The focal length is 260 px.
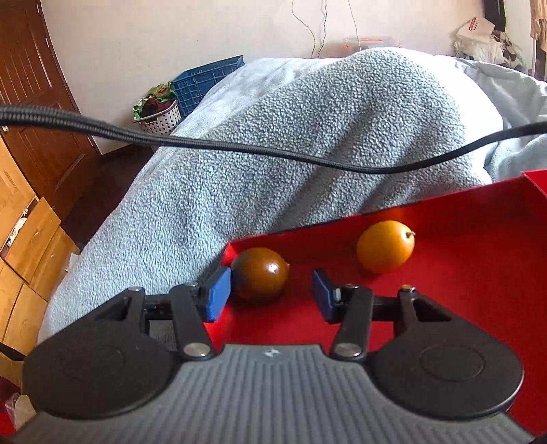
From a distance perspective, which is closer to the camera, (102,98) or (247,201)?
(247,201)

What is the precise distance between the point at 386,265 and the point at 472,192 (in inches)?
3.26

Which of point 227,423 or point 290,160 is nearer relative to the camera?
point 227,423

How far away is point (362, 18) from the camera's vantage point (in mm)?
1304

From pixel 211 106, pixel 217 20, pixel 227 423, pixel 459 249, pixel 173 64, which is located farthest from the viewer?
pixel 173 64

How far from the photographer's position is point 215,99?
64.5 cm

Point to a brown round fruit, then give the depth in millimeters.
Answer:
(261, 277), 158 millimeters

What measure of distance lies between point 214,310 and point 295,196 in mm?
97

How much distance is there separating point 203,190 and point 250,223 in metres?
0.041

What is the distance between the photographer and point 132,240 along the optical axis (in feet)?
0.559

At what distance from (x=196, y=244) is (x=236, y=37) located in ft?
5.839

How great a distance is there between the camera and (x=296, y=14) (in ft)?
4.347

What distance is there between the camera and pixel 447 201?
0.146 meters

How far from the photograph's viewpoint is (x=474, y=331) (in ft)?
0.177

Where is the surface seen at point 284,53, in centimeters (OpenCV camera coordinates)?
(8.2, -112.3, 152.4)

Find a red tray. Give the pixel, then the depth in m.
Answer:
[462, 307], 0.116 m

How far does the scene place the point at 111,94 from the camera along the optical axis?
1640mm

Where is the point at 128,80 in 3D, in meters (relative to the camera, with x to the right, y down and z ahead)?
(-1.143, -1.063, 1.581)

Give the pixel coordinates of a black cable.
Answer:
(239, 145)

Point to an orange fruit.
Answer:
(385, 249)

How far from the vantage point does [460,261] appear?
0.137 m
